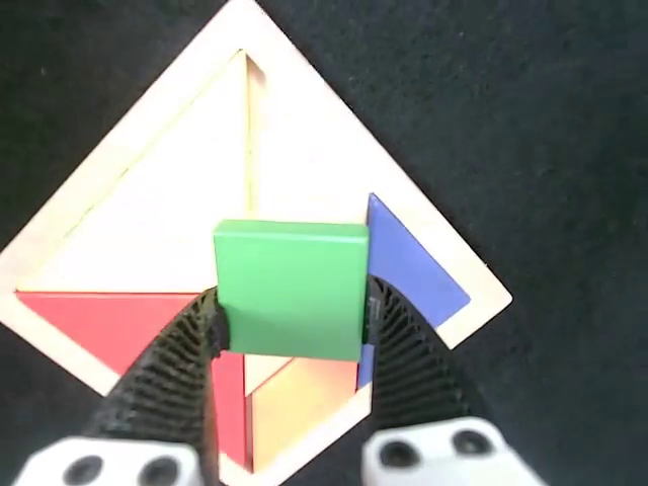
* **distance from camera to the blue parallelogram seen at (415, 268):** 15.2cm
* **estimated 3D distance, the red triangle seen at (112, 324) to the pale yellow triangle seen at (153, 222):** 3.9cm
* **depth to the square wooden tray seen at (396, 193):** 14.5cm
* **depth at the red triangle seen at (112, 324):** 15.3cm
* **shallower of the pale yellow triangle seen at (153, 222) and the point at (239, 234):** the point at (239, 234)
